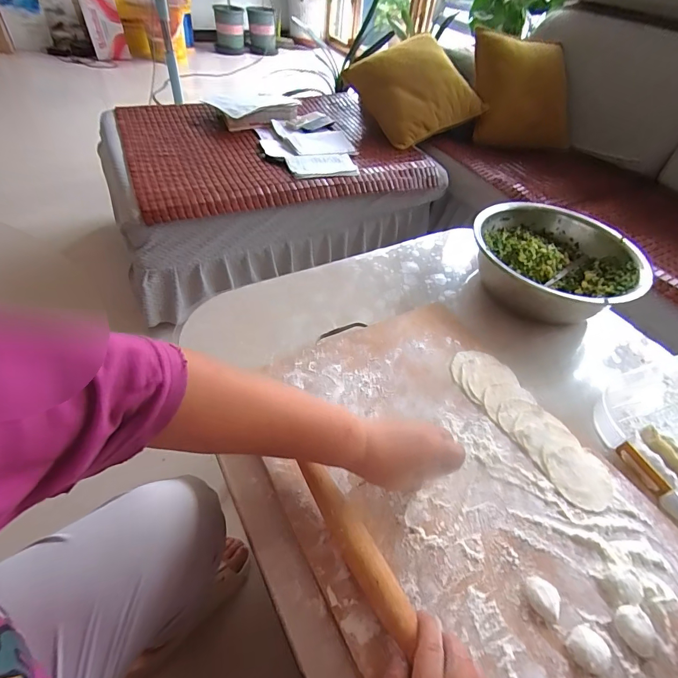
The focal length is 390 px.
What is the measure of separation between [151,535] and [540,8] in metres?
2.573

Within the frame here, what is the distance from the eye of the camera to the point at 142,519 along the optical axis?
1.327 feet

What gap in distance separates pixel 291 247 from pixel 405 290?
455 mm

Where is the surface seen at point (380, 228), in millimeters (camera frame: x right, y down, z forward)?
(122, -329, 1149)

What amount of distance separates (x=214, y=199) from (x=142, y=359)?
817 mm

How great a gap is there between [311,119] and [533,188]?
0.756 m

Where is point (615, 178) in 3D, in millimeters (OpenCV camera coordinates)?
(895, -521, 1250)

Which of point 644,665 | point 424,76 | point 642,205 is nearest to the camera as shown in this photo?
point 644,665

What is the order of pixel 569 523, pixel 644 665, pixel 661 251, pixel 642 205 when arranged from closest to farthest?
pixel 644 665 < pixel 569 523 < pixel 661 251 < pixel 642 205

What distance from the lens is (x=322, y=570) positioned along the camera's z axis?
0.357 metres

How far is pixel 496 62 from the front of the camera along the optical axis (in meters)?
1.280

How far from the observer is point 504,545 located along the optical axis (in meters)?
0.384

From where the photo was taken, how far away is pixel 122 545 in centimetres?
38.5

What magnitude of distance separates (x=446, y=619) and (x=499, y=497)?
13.5 cm

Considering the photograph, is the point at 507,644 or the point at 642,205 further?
the point at 642,205

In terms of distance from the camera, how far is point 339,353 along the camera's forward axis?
20.82 inches

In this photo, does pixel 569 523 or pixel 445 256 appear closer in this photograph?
pixel 569 523

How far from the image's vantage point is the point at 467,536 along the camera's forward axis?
0.387 m

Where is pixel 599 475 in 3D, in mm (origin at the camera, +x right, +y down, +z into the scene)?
(297, 156, 440)

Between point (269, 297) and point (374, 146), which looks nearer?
point (269, 297)

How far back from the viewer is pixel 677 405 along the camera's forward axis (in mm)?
546

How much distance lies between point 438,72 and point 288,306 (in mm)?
1136

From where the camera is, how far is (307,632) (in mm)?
345
